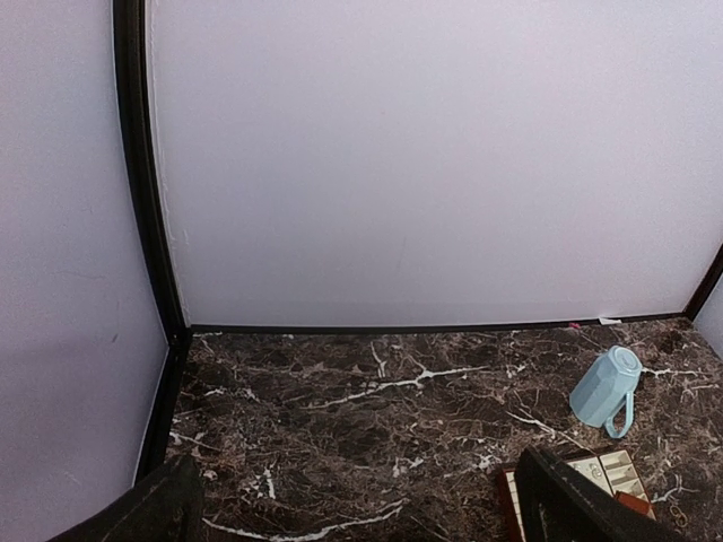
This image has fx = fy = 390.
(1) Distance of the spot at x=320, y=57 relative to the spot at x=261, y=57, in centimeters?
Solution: Straight line: 6.8 cm.
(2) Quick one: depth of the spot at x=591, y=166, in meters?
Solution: The spot at x=591, y=166 sits about 0.510 m away.
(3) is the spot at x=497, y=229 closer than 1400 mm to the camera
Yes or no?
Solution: yes
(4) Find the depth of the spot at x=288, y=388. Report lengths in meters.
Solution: Roughly 0.508 m.
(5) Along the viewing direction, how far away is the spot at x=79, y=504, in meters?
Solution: It's 0.264 m away.
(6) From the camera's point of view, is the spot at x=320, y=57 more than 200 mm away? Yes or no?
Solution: yes
